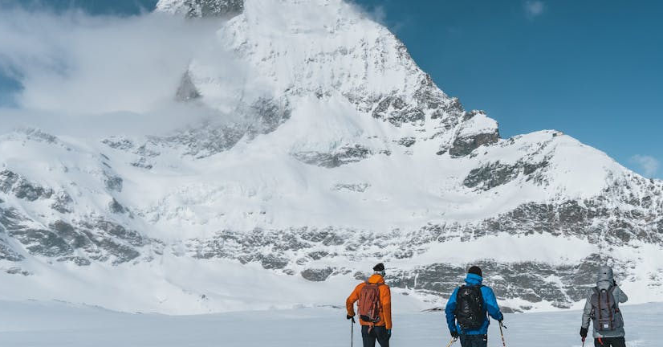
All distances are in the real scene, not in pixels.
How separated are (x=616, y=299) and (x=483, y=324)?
2180 millimetres

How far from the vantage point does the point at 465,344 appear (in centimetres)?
1130

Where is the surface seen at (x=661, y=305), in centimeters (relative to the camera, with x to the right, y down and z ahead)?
(2189, 878, 4518)

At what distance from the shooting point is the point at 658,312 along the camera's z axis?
37.0 m

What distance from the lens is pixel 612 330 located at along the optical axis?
11213 millimetres

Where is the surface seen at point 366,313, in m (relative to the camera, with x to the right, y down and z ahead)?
(0.65, 2.60, 12.51)

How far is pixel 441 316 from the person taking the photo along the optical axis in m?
38.9

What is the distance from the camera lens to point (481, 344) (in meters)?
11.2

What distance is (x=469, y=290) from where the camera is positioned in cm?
1144

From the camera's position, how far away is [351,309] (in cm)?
1263

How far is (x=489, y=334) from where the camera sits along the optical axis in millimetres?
27525

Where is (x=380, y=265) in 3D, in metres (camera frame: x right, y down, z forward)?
(0.91, 1.74, 12.75)

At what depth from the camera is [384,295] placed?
1253 centimetres
